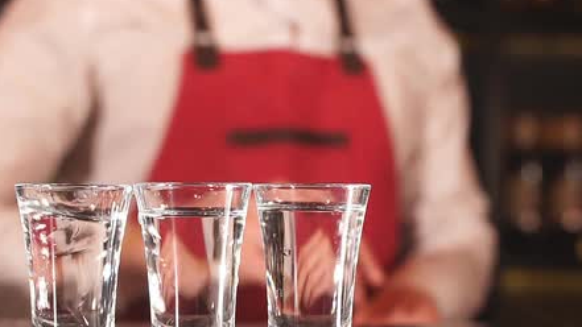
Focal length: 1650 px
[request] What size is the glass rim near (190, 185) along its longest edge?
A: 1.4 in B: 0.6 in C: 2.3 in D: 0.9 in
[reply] C
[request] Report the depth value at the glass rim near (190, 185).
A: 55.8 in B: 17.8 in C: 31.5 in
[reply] C
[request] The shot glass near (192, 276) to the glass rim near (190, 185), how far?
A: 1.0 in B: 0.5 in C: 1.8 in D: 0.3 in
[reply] C
